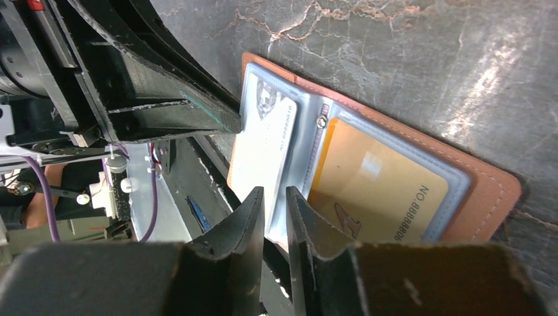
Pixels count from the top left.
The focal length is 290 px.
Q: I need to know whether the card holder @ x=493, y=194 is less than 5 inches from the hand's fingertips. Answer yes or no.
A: yes
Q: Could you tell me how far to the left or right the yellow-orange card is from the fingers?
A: right by 1.6 inches
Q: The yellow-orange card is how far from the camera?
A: 4.4 inches
